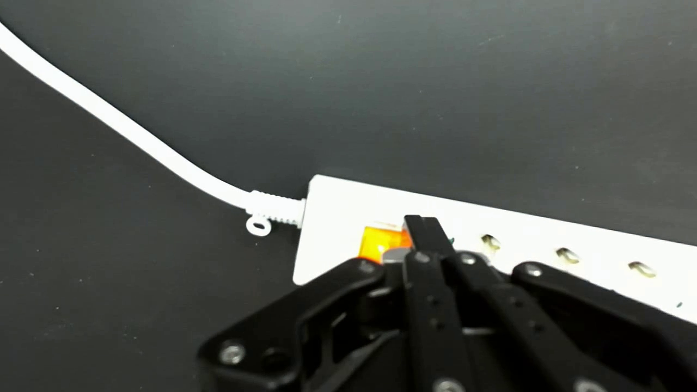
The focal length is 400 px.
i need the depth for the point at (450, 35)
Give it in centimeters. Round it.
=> 21 centimeters
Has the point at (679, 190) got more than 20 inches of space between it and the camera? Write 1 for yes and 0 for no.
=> 0
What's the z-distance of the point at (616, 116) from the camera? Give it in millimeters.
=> 223 millimeters
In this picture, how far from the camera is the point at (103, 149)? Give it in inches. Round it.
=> 8 inches
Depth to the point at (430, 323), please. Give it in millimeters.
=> 90 millimeters
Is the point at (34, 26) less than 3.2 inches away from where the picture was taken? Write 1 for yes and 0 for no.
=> 0
